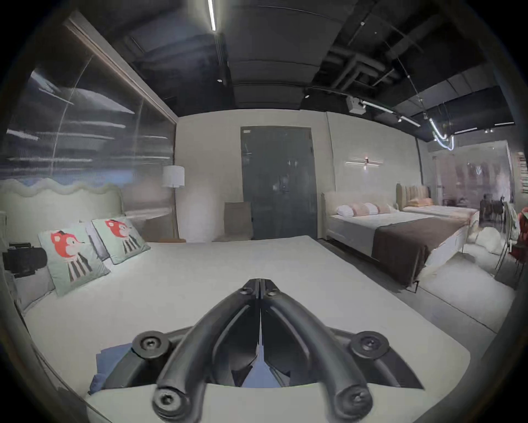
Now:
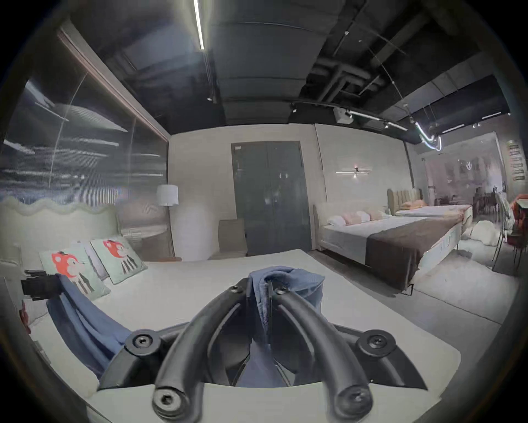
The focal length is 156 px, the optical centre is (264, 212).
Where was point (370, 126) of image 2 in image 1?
[382, 119]
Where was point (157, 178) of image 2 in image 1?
[164, 161]
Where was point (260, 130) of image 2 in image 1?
[271, 115]
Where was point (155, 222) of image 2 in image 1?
[160, 204]
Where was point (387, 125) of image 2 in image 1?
[400, 120]
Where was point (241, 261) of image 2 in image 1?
[245, 245]
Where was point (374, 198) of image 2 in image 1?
[383, 191]
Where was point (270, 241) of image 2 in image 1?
[275, 227]
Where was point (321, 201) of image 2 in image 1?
[329, 191]
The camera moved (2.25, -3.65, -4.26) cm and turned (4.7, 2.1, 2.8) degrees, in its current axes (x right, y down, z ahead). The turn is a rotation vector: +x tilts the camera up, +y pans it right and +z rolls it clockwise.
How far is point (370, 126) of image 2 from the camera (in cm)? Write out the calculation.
In image 1: (382, 119)
Lens distortion: too large to triangulate
Estimated depth ≈ 331.1 cm
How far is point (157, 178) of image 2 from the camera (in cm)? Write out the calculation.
In image 1: (164, 161)
Lens distortion: too large to triangulate
Estimated depth ≈ 240.7 cm
